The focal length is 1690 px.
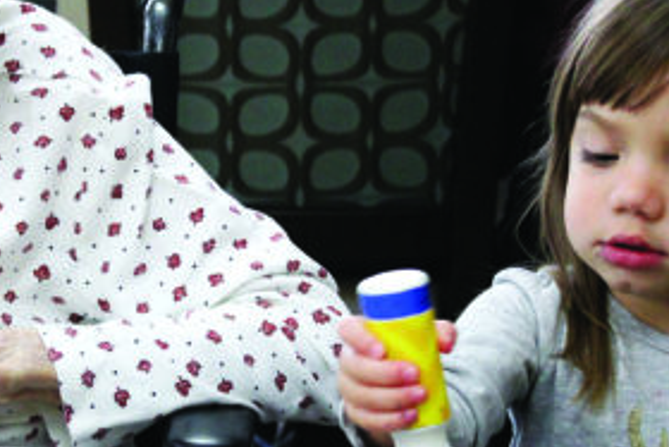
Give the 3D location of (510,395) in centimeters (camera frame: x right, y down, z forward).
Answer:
(16, 16, 157)

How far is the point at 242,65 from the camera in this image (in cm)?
257

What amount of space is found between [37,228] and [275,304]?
0.83 ft

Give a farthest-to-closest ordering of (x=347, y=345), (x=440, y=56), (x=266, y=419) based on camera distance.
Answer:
(x=440, y=56)
(x=266, y=419)
(x=347, y=345)

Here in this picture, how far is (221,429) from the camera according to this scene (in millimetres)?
1450

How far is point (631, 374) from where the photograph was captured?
1596 mm

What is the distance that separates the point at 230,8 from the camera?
8.29ft

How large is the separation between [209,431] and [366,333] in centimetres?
27

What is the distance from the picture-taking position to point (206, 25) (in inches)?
99.9

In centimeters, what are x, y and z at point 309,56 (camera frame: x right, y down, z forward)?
(-4, -25, 257)

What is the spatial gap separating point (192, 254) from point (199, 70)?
0.91 metres

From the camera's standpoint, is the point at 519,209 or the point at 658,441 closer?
the point at 658,441

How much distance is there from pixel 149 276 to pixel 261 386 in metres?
0.21

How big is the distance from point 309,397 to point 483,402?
18cm

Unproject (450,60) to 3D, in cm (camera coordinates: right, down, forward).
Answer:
(18, -25, 260)

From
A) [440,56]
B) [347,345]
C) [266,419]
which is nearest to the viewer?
[347,345]

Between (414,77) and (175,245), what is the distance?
97 cm

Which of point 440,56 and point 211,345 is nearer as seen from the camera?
point 211,345

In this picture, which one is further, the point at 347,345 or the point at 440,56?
the point at 440,56

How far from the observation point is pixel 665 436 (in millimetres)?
1565

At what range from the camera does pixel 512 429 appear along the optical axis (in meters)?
1.63

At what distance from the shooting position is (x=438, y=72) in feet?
8.56

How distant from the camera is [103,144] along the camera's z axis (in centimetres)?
171
